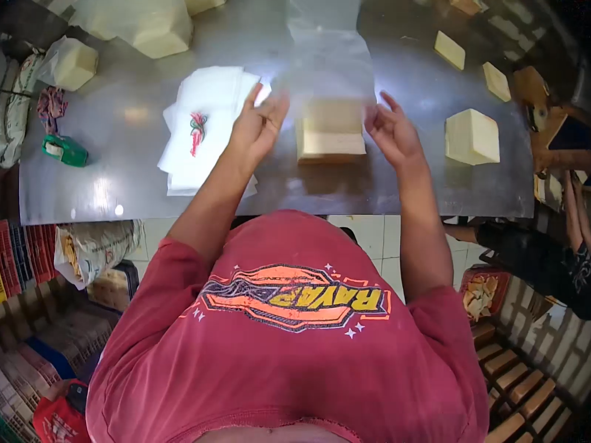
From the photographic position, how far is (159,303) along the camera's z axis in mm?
202

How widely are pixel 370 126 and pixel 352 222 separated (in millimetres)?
979

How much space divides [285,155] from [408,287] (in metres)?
0.356

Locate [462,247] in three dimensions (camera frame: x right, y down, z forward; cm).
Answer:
(126.3, 18.5, 135.9)

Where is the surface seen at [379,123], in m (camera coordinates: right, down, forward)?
(0.155, -0.179, 0.366)

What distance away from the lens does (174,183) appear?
465mm

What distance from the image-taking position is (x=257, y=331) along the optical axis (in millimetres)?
169

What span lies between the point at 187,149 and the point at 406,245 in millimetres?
493

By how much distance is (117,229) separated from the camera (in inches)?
39.29

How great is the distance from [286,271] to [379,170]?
1.242ft

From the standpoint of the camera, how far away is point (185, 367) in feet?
0.424

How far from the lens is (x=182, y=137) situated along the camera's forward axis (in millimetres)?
459

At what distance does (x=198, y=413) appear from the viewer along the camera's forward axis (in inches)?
3.97

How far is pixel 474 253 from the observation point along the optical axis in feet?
4.343

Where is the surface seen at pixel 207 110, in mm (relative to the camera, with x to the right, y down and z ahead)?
(-201, -261, 456)

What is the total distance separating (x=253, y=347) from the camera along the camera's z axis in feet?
0.507
